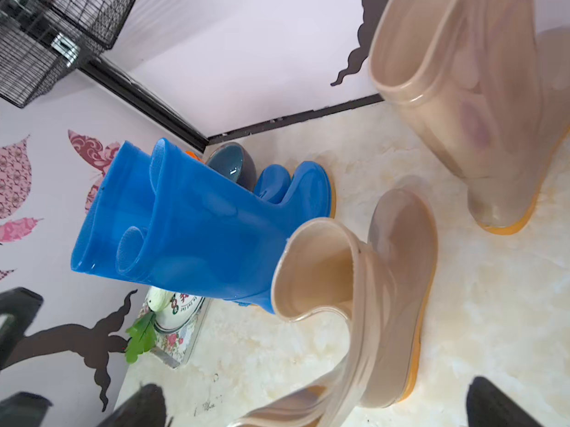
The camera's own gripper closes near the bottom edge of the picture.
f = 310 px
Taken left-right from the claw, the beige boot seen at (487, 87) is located 0.113 m right.
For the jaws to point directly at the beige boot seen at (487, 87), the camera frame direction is up.
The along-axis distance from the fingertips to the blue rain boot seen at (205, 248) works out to 0.201 m.
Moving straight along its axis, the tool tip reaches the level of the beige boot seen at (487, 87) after 0.160 m.
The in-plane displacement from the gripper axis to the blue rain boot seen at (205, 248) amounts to 0.111 m left and 0.070 m down.
